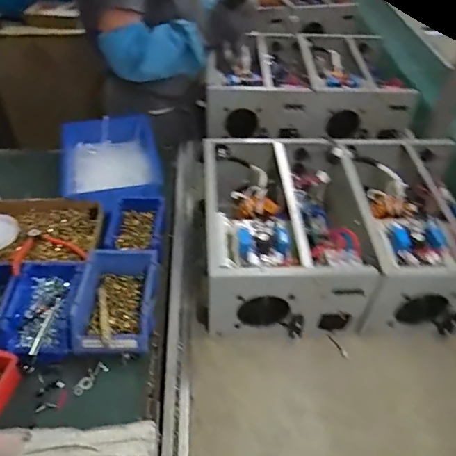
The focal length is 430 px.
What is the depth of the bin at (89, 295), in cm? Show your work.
Opposite edges: (112, 250), (112, 353)
Actual size ≈ 18.2 cm
Apparent size = 353 - 250 = 103 px
Depth = focal length · actual size / apparent size = 430 · 18.2 / 103 = 76.0 cm
